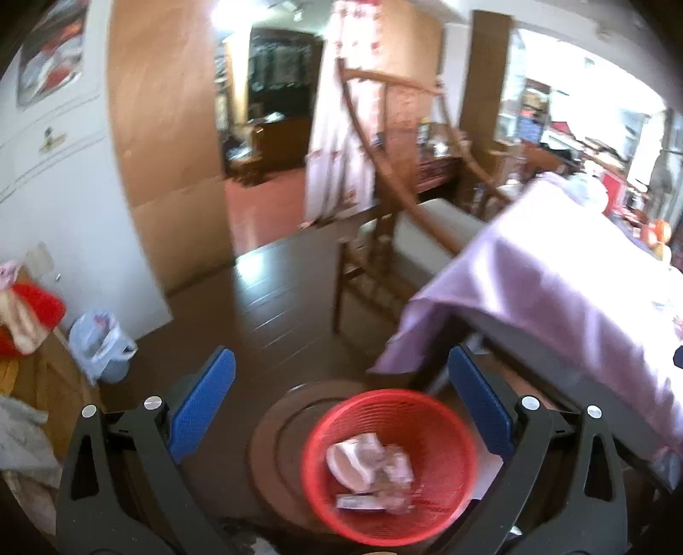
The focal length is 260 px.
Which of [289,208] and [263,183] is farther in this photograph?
[263,183]

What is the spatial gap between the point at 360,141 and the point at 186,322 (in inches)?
40.78

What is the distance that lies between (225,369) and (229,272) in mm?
1370

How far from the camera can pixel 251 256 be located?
1471mm

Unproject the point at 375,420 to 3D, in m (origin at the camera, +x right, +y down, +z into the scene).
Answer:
(0.047, 0.210, 0.333)

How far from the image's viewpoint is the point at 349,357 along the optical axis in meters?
0.985

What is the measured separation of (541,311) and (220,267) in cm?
158.6

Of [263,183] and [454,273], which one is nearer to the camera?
[454,273]

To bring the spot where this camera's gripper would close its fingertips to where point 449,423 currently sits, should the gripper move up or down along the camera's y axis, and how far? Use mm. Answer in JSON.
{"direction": "down", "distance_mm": 160}

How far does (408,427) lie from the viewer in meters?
0.330

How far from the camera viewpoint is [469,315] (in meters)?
0.306

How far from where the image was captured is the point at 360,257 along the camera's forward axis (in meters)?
0.777

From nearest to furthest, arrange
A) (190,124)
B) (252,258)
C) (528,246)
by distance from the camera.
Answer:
(528,246) → (190,124) → (252,258)

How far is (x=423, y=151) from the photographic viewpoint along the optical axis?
2.133 m

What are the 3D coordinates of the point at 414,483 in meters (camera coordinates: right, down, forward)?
(0.111, 0.326, 0.301)

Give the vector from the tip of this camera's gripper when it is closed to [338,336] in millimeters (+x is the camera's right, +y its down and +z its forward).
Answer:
(-17, 223, 932)

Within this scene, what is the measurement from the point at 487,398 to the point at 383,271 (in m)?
0.656

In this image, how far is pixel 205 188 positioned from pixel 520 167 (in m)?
2.087

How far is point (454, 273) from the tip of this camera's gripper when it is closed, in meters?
0.181

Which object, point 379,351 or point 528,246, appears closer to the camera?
point 528,246

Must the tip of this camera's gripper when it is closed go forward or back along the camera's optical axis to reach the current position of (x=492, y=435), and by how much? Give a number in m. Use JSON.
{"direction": "back", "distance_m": 0.067}

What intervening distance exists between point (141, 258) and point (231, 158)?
2.503 m

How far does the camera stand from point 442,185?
2.127 meters

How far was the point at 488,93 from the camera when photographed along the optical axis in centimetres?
176.7

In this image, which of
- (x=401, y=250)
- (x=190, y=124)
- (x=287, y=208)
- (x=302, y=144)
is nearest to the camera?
(x=401, y=250)

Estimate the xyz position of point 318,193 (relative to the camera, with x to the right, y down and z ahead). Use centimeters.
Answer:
(-17.8, -59.8, 189.2)

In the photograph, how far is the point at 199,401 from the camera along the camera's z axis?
0.072 metres
